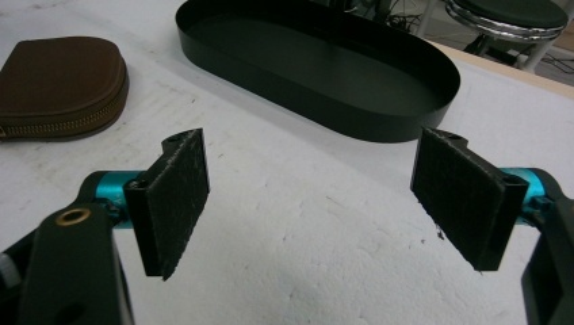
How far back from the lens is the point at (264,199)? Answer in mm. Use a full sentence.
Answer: Along the camera's viewing axis, the point at (264,199) is 196 mm out.
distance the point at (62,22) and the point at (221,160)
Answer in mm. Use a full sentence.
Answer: As the crow flies, the point at (62,22) to the point at (221,160) is 291 mm.
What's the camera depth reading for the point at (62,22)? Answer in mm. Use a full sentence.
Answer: From the viewpoint of this photo, the point at (62,22) is 337 mm away.
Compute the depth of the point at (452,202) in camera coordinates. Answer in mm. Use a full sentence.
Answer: Relative to the camera, the point at (452,202) sits at a depth of 90 mm.
